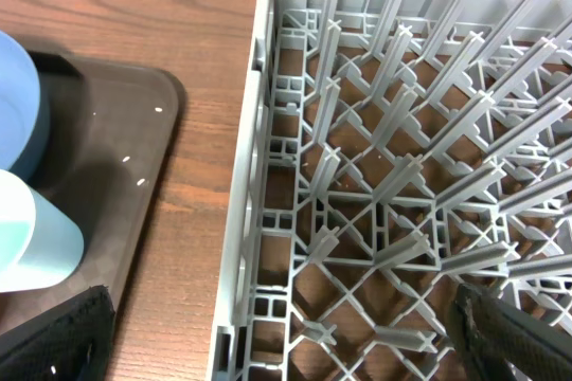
Give the lateral move that would center the gripper on the cup @ 11,239. Answer in centimetres. Answer: Left 20.6 cm
Left of the end effector or right of it, where's the brown tray @ 112,100? Answer: Left
what's the forward distance to the cup @ 11,239 from the fingertips along the tool axis
Answer in centimetres. Answer: Approximately 15.0 cm
